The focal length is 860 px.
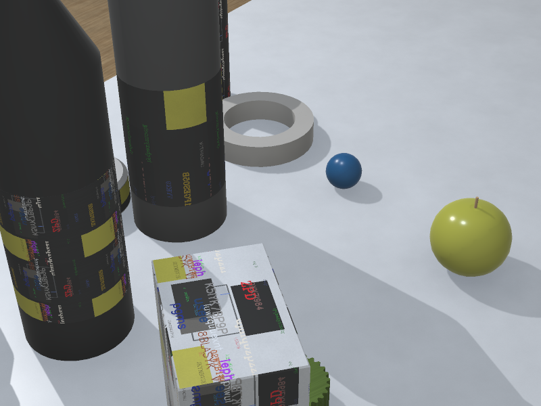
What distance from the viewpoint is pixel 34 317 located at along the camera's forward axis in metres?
0.64

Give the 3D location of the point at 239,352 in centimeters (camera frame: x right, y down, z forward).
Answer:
(-1.6, 7.6, 43.5)

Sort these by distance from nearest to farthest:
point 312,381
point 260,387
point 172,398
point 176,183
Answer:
point 260,387 → point 172,398 → point 312,381 → point 176,183

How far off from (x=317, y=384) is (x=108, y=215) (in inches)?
7.51

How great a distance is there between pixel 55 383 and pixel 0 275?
0.14m

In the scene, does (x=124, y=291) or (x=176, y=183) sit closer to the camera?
(x=124, y=291)

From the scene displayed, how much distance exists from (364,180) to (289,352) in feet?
1.45

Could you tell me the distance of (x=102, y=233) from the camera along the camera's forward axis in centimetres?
61.1

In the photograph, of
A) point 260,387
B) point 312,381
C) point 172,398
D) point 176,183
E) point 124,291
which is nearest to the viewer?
point 260,387

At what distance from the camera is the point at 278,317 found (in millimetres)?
455

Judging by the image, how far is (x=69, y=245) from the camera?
59.8cm

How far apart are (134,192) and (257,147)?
0.15m

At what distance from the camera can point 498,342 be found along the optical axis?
2.217 ft

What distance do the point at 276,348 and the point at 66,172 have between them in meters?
0.21

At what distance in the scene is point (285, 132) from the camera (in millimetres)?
886

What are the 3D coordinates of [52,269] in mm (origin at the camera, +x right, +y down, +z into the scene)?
(-154, 47, 607)

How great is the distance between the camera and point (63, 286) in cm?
61.7

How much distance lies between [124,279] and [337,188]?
0.27 metres

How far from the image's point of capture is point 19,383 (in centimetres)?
64.3

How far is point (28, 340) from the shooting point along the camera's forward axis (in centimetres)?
67.3

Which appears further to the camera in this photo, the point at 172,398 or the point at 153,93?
the point at 153,93

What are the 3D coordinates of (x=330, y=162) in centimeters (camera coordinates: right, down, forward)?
(5.8, -3.9, 83.2)
